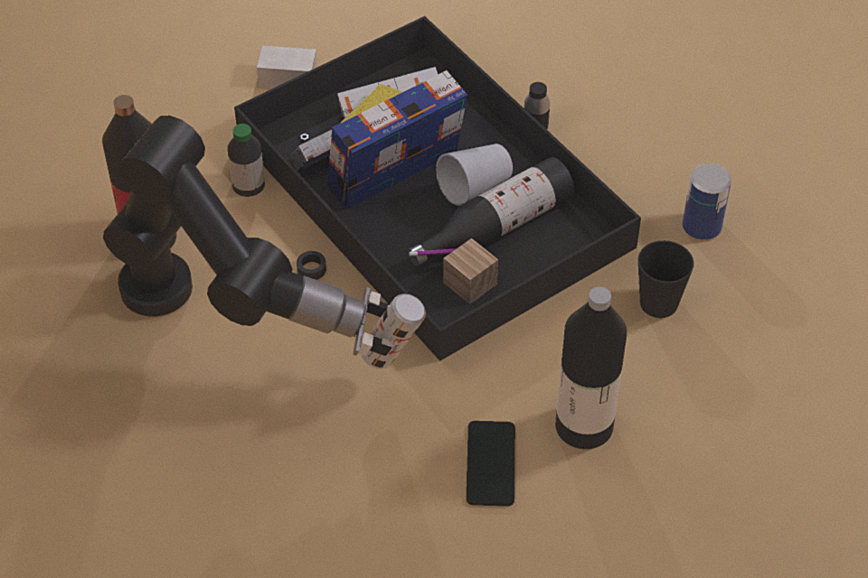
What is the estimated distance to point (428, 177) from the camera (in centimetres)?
286.7

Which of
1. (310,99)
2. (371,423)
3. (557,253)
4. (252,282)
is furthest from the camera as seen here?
(310,99)

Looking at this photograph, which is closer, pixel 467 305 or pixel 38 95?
pixel 467 305

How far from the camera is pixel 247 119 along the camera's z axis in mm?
2854

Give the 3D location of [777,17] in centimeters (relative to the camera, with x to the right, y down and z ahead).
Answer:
(63.8, -50.5, 313.2)

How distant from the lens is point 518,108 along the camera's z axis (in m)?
2.878

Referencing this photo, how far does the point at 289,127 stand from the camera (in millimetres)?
2943

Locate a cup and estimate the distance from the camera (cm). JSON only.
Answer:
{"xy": [663, 276], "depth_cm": 269.2}

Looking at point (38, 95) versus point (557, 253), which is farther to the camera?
point (38, 95)

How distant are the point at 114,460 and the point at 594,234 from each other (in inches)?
34.04

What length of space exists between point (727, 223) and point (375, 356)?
2.236 ft

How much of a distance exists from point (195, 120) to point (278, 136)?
153mm

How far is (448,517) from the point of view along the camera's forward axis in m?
2.442

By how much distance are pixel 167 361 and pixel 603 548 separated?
73.7 cm

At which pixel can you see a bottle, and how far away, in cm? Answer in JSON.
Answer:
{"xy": [590, 372], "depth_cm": 237.0}

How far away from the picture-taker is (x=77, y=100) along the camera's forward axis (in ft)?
9.808

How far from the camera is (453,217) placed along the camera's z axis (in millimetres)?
2728

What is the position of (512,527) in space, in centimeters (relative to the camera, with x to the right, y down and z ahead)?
(11.3, 34.5, 243.1)

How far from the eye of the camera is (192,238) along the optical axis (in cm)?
242.8
